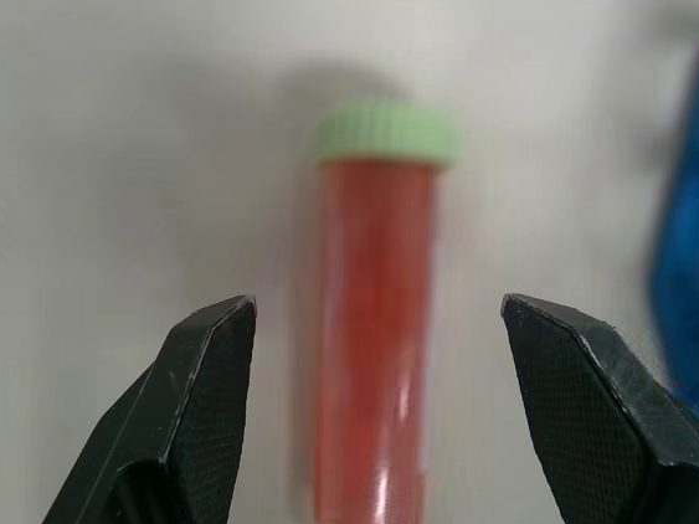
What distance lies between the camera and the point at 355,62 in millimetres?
133

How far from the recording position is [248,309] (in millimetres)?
101

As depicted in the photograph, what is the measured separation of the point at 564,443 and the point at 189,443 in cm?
5.6

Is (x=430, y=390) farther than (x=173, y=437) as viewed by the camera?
Yes

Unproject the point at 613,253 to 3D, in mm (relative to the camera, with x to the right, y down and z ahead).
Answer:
(75, -2, 142)

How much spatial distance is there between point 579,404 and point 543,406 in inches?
0.52

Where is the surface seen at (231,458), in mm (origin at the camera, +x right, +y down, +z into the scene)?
(-19, 32, 80)

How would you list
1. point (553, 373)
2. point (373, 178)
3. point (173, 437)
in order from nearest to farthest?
point (173, 437) → point (553, 373) → point (373, 178)

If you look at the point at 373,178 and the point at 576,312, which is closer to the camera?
the point at 576,312

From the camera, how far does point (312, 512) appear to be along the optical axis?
0.13 meters

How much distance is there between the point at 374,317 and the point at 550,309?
4.3cm

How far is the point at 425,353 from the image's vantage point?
128 millimetres

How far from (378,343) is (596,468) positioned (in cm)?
5.9

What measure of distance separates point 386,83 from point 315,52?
21 millimetres

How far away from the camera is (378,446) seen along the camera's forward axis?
0.397ft

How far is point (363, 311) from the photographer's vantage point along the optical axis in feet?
0.39

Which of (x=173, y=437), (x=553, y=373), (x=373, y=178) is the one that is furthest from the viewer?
(x=373, y=178)

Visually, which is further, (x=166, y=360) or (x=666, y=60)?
(x=666, y=60)

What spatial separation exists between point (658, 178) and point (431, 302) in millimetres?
77

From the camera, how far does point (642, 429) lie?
61 millimetres

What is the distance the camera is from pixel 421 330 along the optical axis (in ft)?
0.41

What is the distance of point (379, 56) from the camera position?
134mm

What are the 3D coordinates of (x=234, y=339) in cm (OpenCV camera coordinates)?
(-2.0, 1.4, 8.7)
